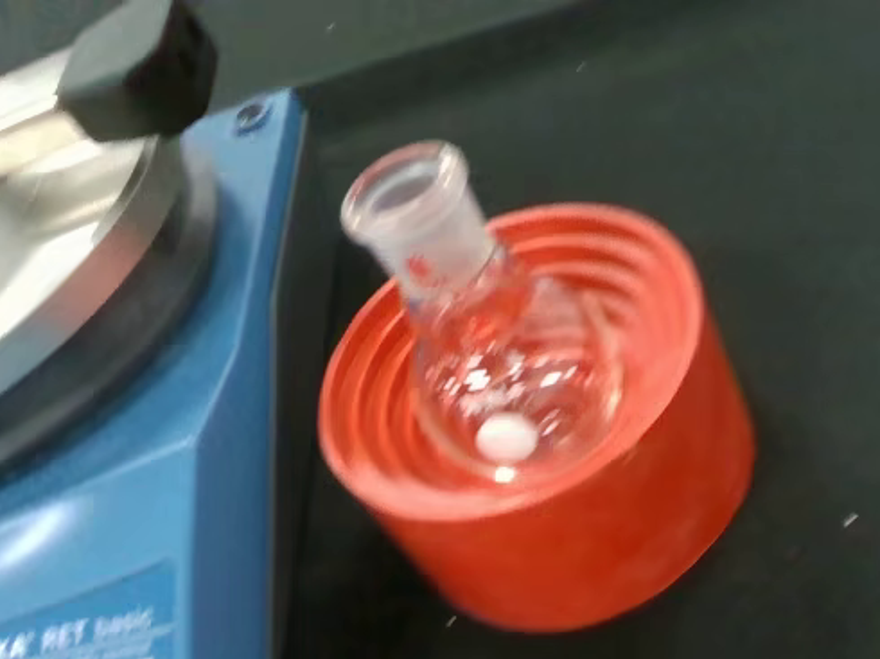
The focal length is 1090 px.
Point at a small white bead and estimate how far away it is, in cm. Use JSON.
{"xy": [503, 437], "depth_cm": 23.7}
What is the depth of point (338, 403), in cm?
26.3
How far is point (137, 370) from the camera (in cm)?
27.0
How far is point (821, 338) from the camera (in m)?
0.284
